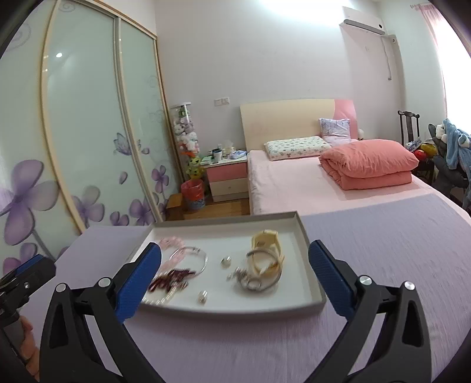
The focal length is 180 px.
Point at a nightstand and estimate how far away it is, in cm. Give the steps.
Pixel: (228, 180)
Edge pixels: (224, 158), (229, 200)
Span in the image = sqrt((229 - 224)^2 + (200 - 158)^2) = 42 px
Real span: about 47.0 cm
Distance from the camera = focal length * real span / span in the image = 180 * 47.0 / 42 = 201.4 cm
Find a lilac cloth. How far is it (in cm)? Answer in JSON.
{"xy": [383, 241], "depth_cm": 24.7}
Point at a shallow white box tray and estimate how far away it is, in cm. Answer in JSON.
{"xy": [298, 290], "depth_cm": 21.8}
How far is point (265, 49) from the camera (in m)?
1.642
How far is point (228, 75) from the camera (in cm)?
181.5
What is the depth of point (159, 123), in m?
1.819
